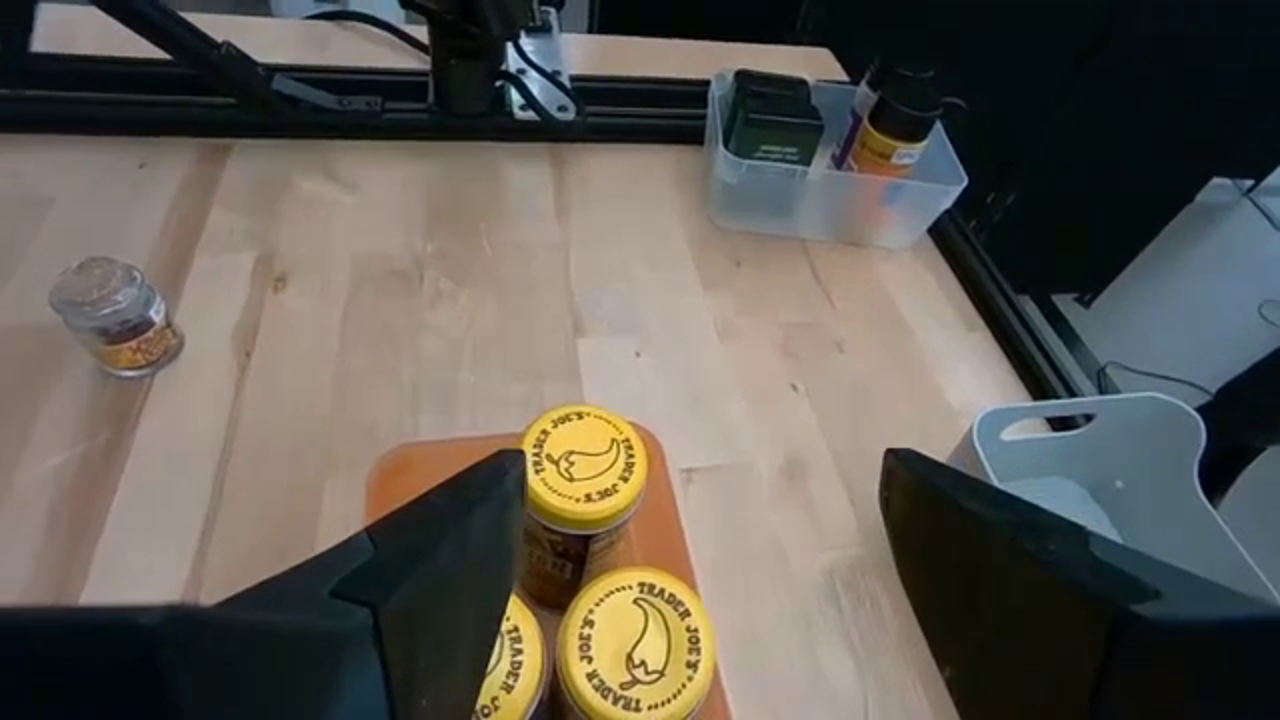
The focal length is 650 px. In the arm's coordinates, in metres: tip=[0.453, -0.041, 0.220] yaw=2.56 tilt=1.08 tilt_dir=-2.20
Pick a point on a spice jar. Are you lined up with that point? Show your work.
Spice jar: at (105, 299)
Where the gripper would land if lowered straight down: (646, 672)
Error right in the picture ≈ -0.265 m
Error up in the picture ≈ 0.173 m
Picture right, in the arm's axes = (cos(yaw), sin(yaw)) = (cos(2.56), sin(2.56)) = (-0.836, 0.549)
Picture up, in the arm's axes = (-sin(yaw), cos(yaw)) = (-0.549, -0.836)
Move = error right · picture right + error up · picture up = -0.265 · (-0.836, 0.549) + 0.173 · (-0.549, -0.836) = (0.127, -0.290) m
New position = tip + move = (0.453, -0.041) + (0.127, -0.290) = (0.580, -0.331) m
Length of the move = √(0.127² + (-0.290)²) = 0.317 m
Lined up (within 0.02 m)? 0.317 ≥ 0.02, so no
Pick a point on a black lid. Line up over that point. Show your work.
Black lid: at (905, 113)
Where the gripper would land if lowered straight down: (646, 672)
Error right in the picture ≈ 0.172 m
Error up in the picture ≈ 0.351 m
Picture right, in the arm's axes = (cos(yaw), sin(yaw)) = (cos(2.56), sin(2.56)) = (-0.836, 0.549)
Picture up, in the arm's axes = (-sin(yaw), cos(yaw)) = (-0.549, -0.836)
Move = error right · picture right + error up · picture up = 0.172 · (-0.836, 0.549) + 0.351 · (-0.549, -0.836) = (-0.336, -0.199) m
New position = tip + move = (0.453, -0.041) + (-0.336, -0.199) = (0.117, -0.240) m
Length of the move = √((-0.336)² + (-0.199)²) = 0.391 m
Already lined up (within 0.02 m)? 0.391 ≥ 0.02, so no
